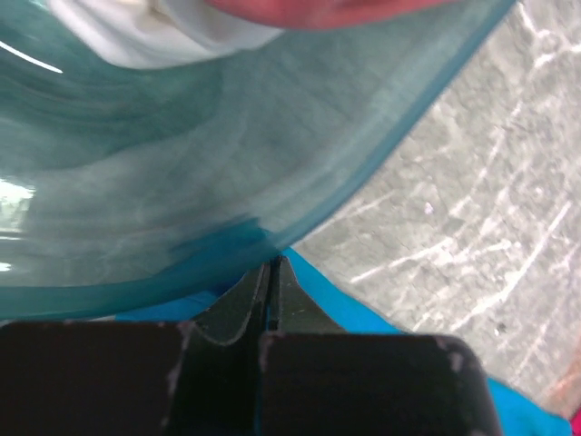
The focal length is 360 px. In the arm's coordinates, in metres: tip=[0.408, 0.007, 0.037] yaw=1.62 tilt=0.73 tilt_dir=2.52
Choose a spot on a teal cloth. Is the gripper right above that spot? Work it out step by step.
Teal cloth: at (523, 418)
Going straight down, the gripper lands at: (254, 244)
Gap right in the image ≈ 0.313 m
Gap up in the image ≈ -0.269 m
Image right, in the arm's axes = (cos(yaw), sin(yaw)) = (cos(1.62), sin(1.62)) = (-0.049, 0.999)
Image up, in the arm's axes = (-sin(yaw), cos(yaw)) = (-0.999, -0.049)
Move = gap right × image right + gap up × image up = 0.313 × (-0.049, 0.999) + (-0.269) × (-0.999, -0.049) = (0.253, 0.326) m
New position = tip + move = (0.408, 0.007) + (0.253, 0.326) = (0.661, 0.333) m
Length of the move = √(0.253² + 0.326²) = 0.413 m
Lined up (within 0.02 m)? 0.413 ≥ 0.02, so no
